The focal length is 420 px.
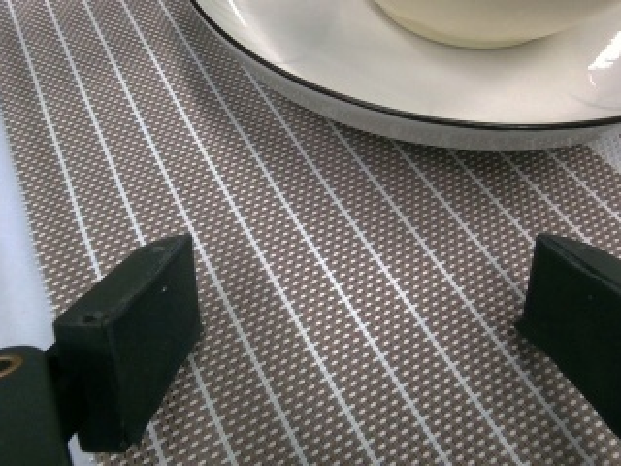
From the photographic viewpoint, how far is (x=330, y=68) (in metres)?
0.130

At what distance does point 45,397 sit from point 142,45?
13.6 centimetres

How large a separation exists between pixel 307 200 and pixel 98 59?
9.6 cm

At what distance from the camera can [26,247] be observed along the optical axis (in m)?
0.115

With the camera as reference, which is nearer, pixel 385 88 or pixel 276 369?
pixel 276 369

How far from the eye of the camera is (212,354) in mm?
99

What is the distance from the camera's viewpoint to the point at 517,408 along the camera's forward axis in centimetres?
9.0

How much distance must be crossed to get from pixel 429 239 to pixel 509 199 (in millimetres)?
27

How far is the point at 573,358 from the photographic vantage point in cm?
7.4

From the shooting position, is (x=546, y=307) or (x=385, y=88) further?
(x=385, y=88)

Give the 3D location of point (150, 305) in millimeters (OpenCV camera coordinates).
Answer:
(-26, 12, 70)

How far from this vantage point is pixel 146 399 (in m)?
0.069

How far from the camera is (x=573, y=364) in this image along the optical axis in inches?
2.91

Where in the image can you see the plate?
(460, 121)

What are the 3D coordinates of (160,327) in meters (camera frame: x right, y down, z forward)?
(-0.025, 0.016, 0.072)

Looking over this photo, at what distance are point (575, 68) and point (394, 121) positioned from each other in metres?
0.078

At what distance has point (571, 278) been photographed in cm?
7.3

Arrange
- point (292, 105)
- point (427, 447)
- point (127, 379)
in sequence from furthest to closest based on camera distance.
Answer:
point (292, 105)
point (427, 447)
point (127, 379)
